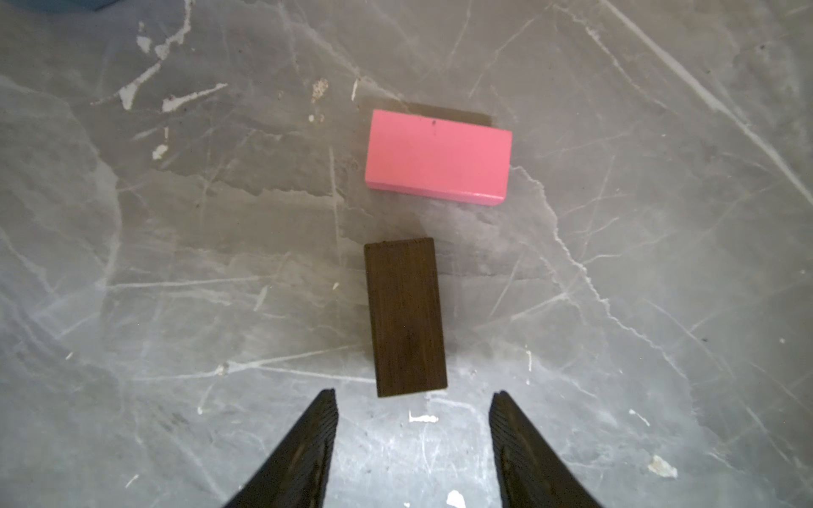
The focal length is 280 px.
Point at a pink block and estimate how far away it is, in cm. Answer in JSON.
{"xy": [430, 157], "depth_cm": 11.8}
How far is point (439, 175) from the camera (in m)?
0.119
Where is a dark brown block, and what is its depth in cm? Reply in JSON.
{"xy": [402, 269], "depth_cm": 11.6}
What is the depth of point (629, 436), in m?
0.135
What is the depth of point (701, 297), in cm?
13.8
